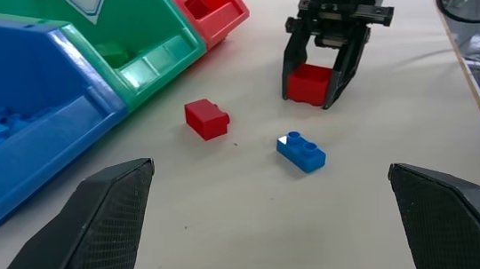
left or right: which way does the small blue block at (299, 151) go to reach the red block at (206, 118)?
left
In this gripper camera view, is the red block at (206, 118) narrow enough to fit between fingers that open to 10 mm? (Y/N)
N
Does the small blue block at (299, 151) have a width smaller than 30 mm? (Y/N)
Y
